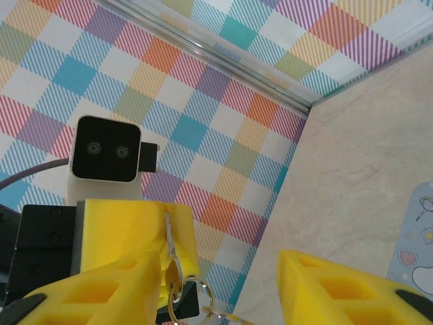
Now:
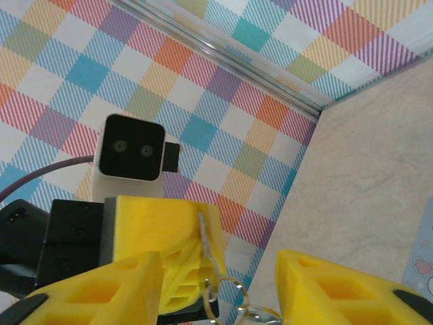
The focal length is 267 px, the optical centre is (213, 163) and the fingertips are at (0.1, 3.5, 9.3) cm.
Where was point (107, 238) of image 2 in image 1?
[78, 242]
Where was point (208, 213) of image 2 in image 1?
[175, 214]
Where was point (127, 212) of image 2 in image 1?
[95, 215]
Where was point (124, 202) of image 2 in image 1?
[91, 205]
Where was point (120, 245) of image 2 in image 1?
[88, 249]
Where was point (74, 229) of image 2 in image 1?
[47, 234]
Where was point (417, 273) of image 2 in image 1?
[402, 264]
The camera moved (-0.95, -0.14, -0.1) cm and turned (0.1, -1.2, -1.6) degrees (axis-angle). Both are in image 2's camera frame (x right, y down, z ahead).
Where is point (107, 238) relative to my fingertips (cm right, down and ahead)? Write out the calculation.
Match in image 1: (78, 242)
Lens distortion: small
Without the rotation = (78, 242) rotated by (-0.1, 1.2, 1.6) degrees = (83, 238)
Parallax in x = 83 - 107 = -24 px
Pixels from centre = 83 - 213 = -130 px
Depth = (focal length * move right - pixels from centre * move ahead) / parallax = (267 * (-0.95) - (-130) * (-0.1)) / (-24) = (-253.65 - 13) / (-24) = -266.65 / (-24) = 11.1 cm
Right of the camera = (x - centre x) * depth / focal length = (107 - 213) * 11.1 / 267 = -4.4 cm
Down from the camera = (y - centre y) * depth / focal length = (238 - 163) * 11.1 / 267 = 3.1 cm
From the fingertips = (right, down, depth) - fingertips = (-4.4, 3.1, 11.1) - (0.1, 3.5, 9.3) = (-4.5, -0.4, 1.8) cm
Between the fingers? no
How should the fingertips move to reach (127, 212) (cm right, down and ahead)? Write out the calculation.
Match in image 1: (95, 215)
Lens distortion: small
Without the rotation = (95, 215) rotated by (-0.1, 1.2, 1.6) degrees = (100, 212)
Parallax in x = 100 - 127 = -27 px
Pixels from centre = 100 - 213 = -113 px
Depth = (focal length * move right - pixels from centre * move ahead) / parallax = (267 * (-0.95) - (-113) * (-0.1)) / (-27) = (-253.65 - 11.3) / (-27) = -264.95 / (-27) = 9.8 cm
Right of the camera = (x - centre x) * depth / focal length = (127 - 213) * 9.8 / 267 = -3.2 cm
Down from the camera = (y - centre y) * depth / focal length = (212 - 163) * 9.8 / 267 = 1.8 cm
From the fingertips = (right, down, depth) - fingertips = (-3.2, 1.8, 9.8) - (0.1, 3.5, 9.3) = (-3.3, -1.7, 0.5) cm
Between the fingers? maybe
